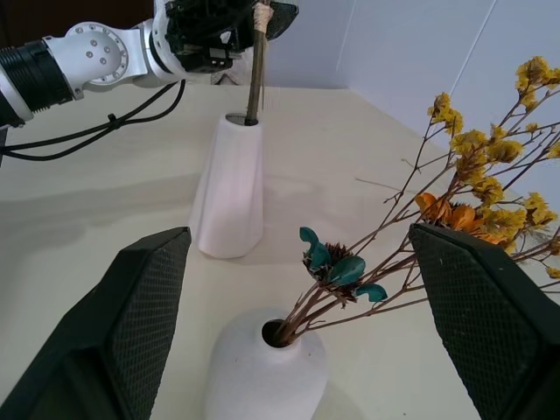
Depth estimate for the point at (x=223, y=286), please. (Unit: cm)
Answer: 33.5
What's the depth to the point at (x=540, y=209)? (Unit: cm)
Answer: 13.9
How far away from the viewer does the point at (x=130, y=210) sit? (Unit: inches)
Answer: 15.8
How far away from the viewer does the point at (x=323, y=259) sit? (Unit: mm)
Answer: 148
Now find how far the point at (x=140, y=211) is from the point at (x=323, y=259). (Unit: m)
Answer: 0.311
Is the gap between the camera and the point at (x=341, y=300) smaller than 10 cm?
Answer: No
